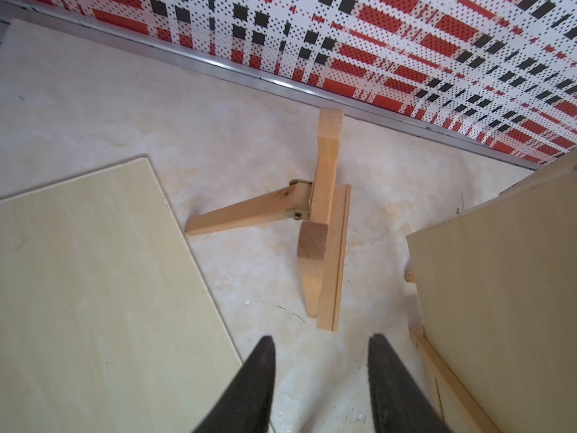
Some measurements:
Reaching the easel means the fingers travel 0.1 inches left, 0.7 inches up and 3.3 inches forward.
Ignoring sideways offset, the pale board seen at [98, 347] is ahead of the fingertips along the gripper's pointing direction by 4.4 inches.
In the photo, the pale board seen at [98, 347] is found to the left of the gripper.
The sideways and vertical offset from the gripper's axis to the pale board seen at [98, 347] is 9.4 inches left and 6.2 inches down.
